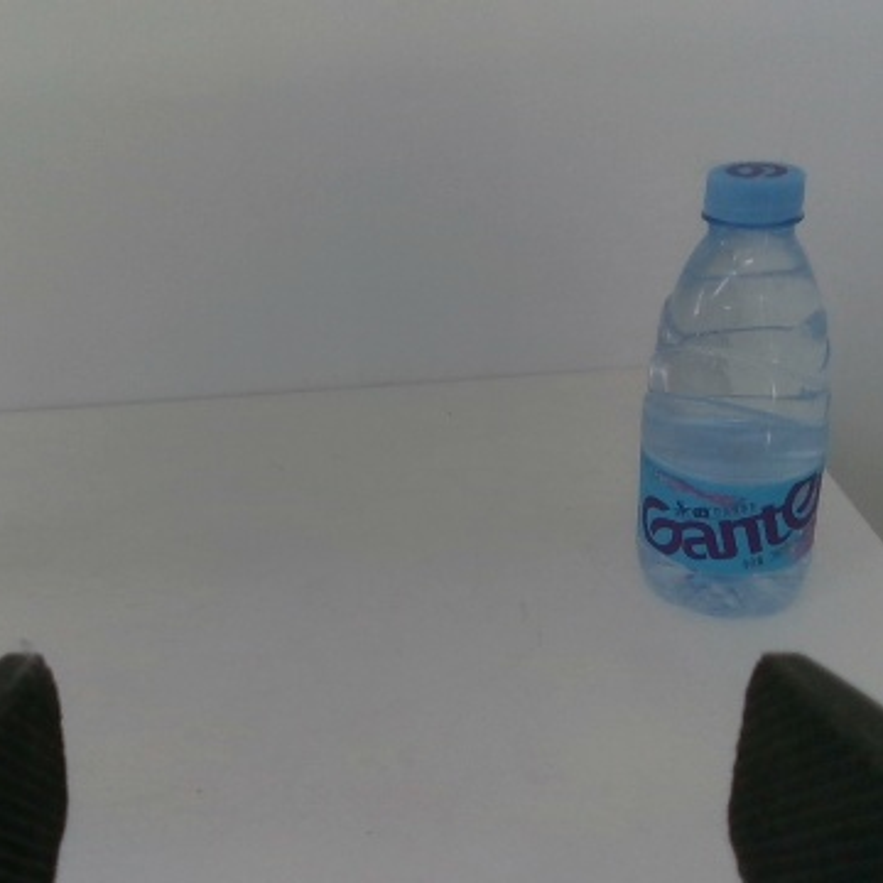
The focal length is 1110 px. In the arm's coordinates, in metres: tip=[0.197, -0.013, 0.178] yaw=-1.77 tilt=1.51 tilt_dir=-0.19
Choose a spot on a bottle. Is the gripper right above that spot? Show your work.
Bottle: pixel (737, 405)
Where the gripper would land: below the image
Gap right in the image ≈ 0.122 m
Gap up in the image ≈ 0.259 m
Image right, in the arm's axes = (cos(yaw), sin(yaw)) = (cos(-1.77), sin(-1.77)) = (-0.198, -0.980)
Image up, in the arm's axes = (-sin(yaw), cos(yaw)) = (0.980, -0.198)
Move = gap right × image right + gap up × image up = 0.122 × (-0.198, -0.980) + 0.259 × (0.980, -0.198) = (0.230, -0.171) m
Goal = tip + move = (0.197, -0.013) + (0.230, -0.171) = (0.427, -0.184) m
Distance to move = √(0.230² + (-0.171)²) = 0.287 m
Lined up (within 0.02 m)? 0.287 ≥ 0.02, so no
